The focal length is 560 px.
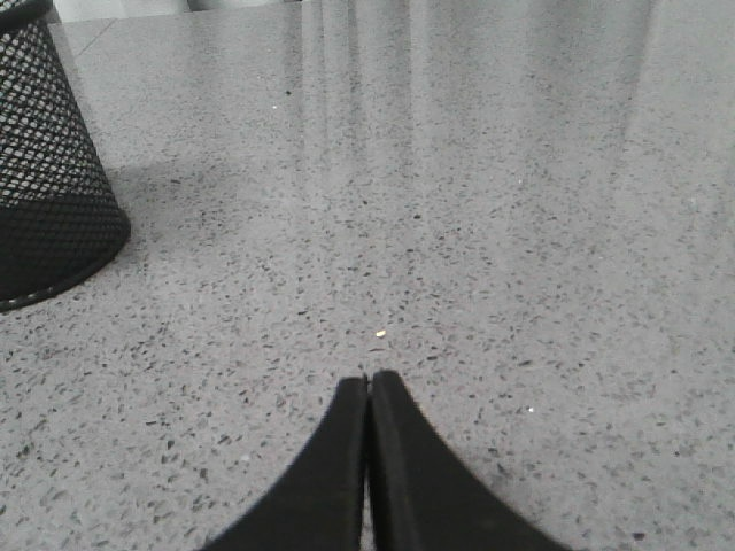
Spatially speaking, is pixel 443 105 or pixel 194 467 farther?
pixel 443 105

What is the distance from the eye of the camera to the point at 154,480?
151 millimetres

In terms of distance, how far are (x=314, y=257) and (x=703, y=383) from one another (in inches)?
5.48

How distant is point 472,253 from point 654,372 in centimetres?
7.8

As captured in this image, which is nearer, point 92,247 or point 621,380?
point 621,380

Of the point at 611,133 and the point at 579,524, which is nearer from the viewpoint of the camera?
the point at 579,524

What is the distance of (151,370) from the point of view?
0.183m

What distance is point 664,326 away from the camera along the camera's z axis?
18.3 centimetres

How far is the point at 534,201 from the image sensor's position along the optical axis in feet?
0.811

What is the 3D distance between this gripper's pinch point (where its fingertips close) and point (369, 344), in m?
0.068

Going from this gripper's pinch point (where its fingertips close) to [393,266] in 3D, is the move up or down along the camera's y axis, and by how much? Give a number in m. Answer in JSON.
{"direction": "up", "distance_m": 0.030}

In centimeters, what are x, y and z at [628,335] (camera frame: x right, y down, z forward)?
(8.2, 2.3, 18.1)

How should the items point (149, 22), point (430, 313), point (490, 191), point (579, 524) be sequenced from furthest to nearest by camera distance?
point (149, 22) → point (490, 191) → point (430, 313) → point (579, 524)

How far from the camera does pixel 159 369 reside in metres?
0.183

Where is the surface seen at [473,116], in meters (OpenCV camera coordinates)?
(0.058, -0.084, 0.324)

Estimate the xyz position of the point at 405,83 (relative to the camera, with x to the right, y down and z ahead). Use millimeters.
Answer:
(23, -119, 374)

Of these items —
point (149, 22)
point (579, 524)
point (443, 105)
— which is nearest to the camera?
point (579, 524)

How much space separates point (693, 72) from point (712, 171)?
0.130 m

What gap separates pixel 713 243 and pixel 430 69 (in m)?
0.235

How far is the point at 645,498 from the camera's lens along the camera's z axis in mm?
138

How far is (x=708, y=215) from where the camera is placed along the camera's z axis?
0.754 ft

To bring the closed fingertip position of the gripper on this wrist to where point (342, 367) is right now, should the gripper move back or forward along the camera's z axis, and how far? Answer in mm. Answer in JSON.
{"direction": "forward", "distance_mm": 61}

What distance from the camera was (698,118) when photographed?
0.300 m

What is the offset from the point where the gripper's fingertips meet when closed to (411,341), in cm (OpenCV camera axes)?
(1.2, -0.6, 6.8)

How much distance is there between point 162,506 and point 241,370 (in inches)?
1.83

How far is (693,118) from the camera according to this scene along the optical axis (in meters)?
0.300

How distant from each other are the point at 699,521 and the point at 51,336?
0.667 ft
